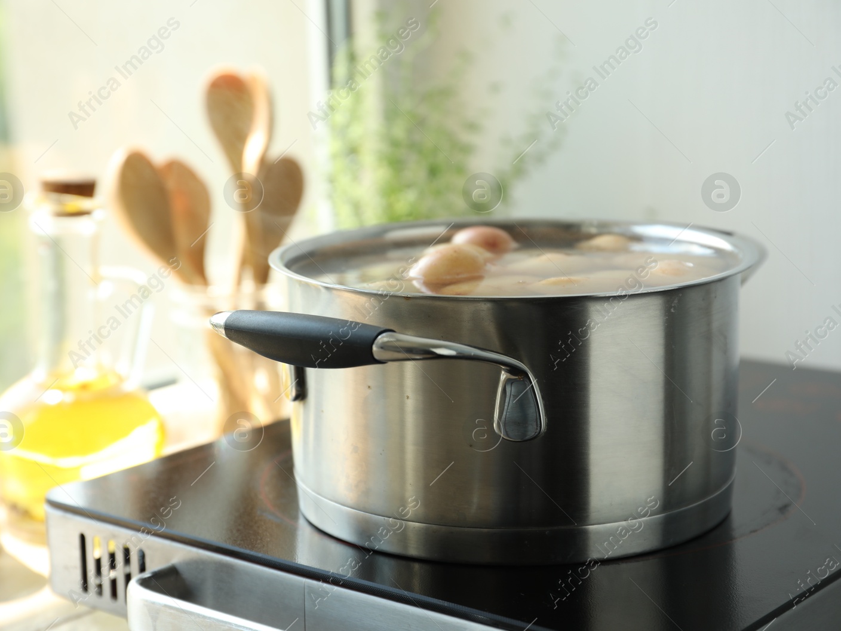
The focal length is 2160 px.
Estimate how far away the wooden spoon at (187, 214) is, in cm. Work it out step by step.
Edge pixels: (179, 160), (203, 285)
Actual size across the line of sight ≈ 8.4 cm
Size in pixels = √((203 − 179)² + (285 − 160)²) = 127 px
Depth = focal length × actual size ÷ size in pixels = 2160 × 8.4 ÷ 127 = 142.9 cm
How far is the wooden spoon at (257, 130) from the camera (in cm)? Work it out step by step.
Edge pixels: (260, 73), (256, 176)
Actual size across the line of sight ≈ 6.8 cm
Size in pixels = √((260 − 256)² + (176 − 73)²) = 103 px
Depth = focal length × actual size ÷ size in pixels = 2160 × 6.8 ÷ 103 = 142.6 cm
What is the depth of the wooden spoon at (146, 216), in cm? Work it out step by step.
Edge pixels: (137, 150), (181, 280)
Actual size across the line of sight ≈ 8.9 cm
Size in pixels = √((181 − 137)² + (280 − 150)²) = 137 px
Depth = focal length × actual size ÷ size in pixels = 2160 × 8.9 ÷ 137 = 140.3 cm
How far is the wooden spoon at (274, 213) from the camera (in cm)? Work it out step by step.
Edge pixels: (292, 157), (254, 280)
Actual size across the line of sight ≈ 8.6 cm
Size in pixels = √((292 − 254)² + (280 − 157)²) = 129 px
Depth = focal length × actual size ÷ size in pixels = 2160 × 8.6 ÷ 129 = 144.0 cm
